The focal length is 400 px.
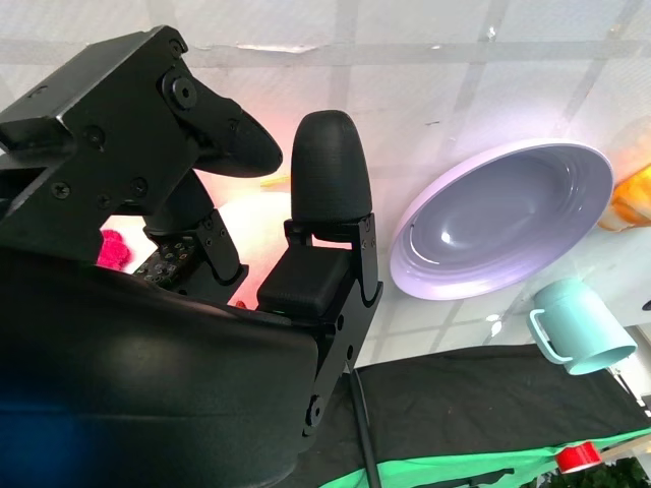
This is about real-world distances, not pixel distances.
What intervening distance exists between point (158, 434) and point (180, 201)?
0.225 feet

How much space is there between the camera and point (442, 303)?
0.487 m

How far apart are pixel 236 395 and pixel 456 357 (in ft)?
3.491

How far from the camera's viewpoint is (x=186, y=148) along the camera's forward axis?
8.9 centimetres

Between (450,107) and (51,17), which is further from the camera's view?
(450,107)

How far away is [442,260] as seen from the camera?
1.335 feet

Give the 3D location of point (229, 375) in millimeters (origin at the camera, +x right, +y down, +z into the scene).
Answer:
(-18, 23, 73)

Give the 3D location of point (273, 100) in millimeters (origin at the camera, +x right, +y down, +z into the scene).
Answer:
(-32, -86, 236)

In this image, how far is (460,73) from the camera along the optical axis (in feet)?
0.823

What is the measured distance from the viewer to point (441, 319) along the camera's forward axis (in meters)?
0.522

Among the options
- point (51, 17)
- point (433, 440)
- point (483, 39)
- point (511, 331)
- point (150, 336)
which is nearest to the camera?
point (150, 336)

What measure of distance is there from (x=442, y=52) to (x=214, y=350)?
23.2 centimetres

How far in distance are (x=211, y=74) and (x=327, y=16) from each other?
0.069 metres

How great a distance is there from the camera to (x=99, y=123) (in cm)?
6.9

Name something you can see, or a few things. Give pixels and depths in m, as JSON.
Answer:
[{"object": "plate", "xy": [570, 162], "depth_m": 0.309}]

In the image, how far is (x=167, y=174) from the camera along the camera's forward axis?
3.30 inches

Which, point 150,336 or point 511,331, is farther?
point 511,331

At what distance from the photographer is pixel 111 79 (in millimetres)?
72
